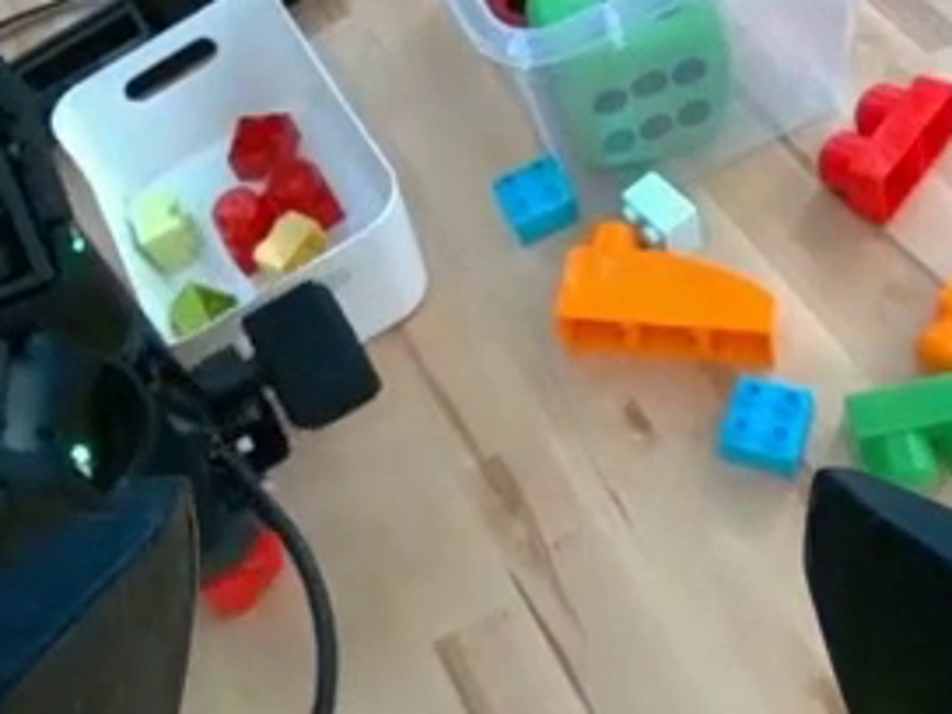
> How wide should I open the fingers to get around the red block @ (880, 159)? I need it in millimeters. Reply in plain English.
For the red block @ (880, 159), the width is 39 mm.
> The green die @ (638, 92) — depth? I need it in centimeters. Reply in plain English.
The distance from the camera to the green die @ (638, 92) is 49.7 cm.
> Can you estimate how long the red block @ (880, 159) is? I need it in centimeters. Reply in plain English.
Tip to tip, the red block @ (880, 159) measures about 6.7 cm.
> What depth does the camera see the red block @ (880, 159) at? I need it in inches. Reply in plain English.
Measured from the camera, the red block @ (880, 159) is 19.8 in away.
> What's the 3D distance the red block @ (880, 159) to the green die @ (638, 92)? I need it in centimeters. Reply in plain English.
The vector from the red block @ (880, 159) to the green die @ (638, 92) has a length of 11.2 cm.
